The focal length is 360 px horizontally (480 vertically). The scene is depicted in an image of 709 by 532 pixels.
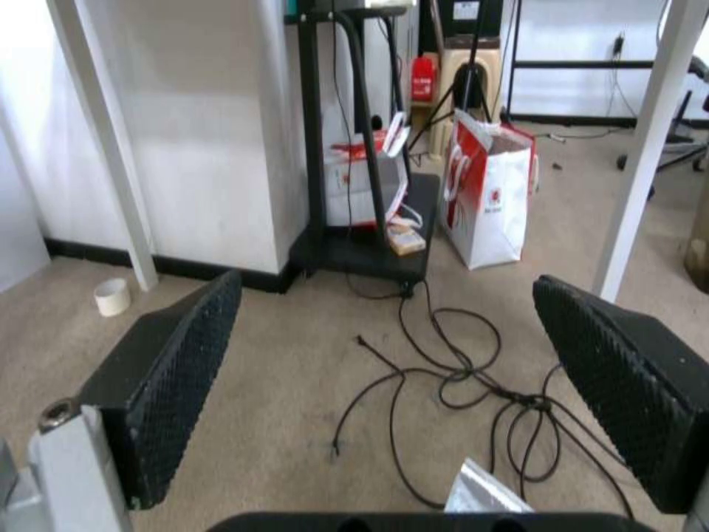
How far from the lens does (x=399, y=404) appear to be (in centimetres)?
77.8

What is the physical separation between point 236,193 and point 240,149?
3.94 inches

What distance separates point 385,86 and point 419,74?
535mm

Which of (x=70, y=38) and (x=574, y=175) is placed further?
(x=574, y=175)

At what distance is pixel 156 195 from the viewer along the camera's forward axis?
109.8 cm

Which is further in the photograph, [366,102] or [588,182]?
[588,182]

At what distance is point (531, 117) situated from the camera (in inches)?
102.20

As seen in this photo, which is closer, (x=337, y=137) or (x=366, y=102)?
(x=366, y=102)

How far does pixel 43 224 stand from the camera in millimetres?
1292

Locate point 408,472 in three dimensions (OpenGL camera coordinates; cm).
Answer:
(10.1, -28.5, -65.7)

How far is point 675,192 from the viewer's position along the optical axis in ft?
5.202

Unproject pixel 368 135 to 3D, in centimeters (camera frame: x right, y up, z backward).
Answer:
(3.9, 26.8, -98.7)

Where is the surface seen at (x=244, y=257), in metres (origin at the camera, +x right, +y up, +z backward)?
(-0.333, 0.019, -1.095)

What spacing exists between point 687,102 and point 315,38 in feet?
8.756

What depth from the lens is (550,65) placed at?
2.243 metres

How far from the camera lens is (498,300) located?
1045mm

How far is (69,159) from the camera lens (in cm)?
114.6

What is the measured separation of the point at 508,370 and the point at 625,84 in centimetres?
236.3

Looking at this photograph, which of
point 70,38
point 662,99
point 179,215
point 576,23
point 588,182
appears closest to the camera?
point 662,99

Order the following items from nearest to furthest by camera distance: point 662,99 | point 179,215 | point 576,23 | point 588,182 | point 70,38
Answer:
point 662,99
point 70,38
point 179,215
point 588,182
point 576,23

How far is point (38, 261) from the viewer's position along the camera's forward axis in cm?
125.0

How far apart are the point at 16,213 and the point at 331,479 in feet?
4.146

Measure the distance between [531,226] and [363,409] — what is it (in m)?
0.986
